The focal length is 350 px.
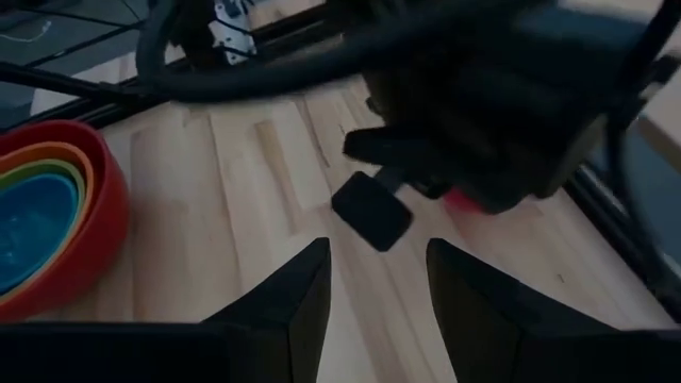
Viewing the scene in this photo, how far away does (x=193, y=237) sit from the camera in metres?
0.449

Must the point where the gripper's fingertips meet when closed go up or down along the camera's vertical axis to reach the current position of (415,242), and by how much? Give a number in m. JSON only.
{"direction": "down", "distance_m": 0.038}

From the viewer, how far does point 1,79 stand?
1.587 feet

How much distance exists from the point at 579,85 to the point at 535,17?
28 mm

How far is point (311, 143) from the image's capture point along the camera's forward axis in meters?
0.495

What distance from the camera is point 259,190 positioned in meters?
0.469

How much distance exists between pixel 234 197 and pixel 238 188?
0.014m

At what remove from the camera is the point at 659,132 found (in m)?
0.377

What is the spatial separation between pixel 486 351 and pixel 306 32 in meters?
0.623

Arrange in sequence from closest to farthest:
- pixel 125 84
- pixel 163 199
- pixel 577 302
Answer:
pixel 577 302, pixel 163 199, pixel 125 84

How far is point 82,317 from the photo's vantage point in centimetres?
41.9

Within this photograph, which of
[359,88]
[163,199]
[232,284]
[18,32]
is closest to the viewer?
[232,284]

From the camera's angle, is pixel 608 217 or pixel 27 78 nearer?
pixel 608 217

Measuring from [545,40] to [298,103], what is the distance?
45.1cm

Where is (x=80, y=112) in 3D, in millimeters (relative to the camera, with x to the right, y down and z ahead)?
(-455, -138, 592)

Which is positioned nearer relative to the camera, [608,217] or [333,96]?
[608,217]

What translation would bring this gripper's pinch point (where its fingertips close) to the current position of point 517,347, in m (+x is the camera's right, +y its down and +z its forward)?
(0.019, 0.008, -0.051)

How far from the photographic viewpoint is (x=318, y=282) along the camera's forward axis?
0.080 meters

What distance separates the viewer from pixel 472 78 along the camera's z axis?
0.452ft

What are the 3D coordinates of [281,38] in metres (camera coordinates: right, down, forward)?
(-0.109, -0.268, 0.603)

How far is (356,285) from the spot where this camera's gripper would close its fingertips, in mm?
287

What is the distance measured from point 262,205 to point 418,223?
20.2 cm

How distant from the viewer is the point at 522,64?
12.4 centimetres

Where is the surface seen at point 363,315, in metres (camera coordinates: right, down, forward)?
(0.021, 0.131, 0.367)

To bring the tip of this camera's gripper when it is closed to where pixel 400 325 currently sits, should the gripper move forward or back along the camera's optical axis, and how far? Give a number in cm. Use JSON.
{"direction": "forward", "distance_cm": 24.7}

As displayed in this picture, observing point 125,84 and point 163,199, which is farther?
point 125,84

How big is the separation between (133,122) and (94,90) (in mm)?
70
